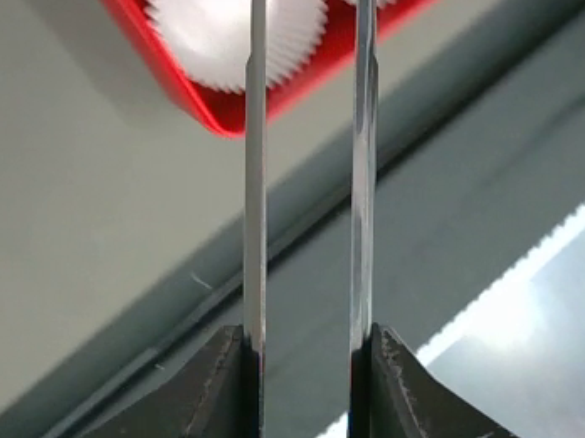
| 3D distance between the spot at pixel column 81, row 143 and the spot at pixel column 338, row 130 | 13.3cm |
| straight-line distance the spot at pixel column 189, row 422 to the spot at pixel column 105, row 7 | 23.9cm |
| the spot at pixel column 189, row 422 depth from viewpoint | 8.8cm |
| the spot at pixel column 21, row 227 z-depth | 30.3cm |
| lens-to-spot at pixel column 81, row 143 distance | 30.1cm |
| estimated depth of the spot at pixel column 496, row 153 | 39.6cm |
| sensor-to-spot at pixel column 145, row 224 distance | 32.7cm |
